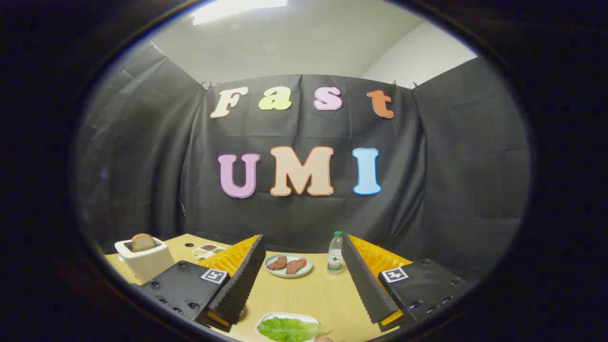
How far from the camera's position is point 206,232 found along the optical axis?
868 millimetres

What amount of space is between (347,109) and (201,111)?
115.9cm

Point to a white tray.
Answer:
(265, 317)

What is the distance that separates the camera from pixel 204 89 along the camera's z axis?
3.263 ft

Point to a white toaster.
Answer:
[145,258]

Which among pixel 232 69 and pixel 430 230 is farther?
pixel 232 69

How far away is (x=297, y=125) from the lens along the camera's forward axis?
3.018 feet

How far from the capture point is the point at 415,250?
74.5cm

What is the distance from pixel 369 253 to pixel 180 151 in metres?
1.28

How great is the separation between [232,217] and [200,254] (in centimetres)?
40.2

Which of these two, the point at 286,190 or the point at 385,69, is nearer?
the point at 286,190

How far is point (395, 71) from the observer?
45.84 inches

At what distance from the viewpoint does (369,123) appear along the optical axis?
0.90m

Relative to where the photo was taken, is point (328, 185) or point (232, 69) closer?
point (328, 185)

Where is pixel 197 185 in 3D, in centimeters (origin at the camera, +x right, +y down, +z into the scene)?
(-79.1, 6.9, 90.9)

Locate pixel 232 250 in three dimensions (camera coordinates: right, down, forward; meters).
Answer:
(-0.060, 0.065, 0.098)

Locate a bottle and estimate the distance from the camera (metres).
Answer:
(335, 251), 0.493 metres

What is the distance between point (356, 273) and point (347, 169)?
2.682ft

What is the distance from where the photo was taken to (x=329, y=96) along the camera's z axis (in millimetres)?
938

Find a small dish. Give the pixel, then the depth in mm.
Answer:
[208, 249], 574 mm

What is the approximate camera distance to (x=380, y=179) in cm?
85.5

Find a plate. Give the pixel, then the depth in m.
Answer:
(273, 260), 0.590 m
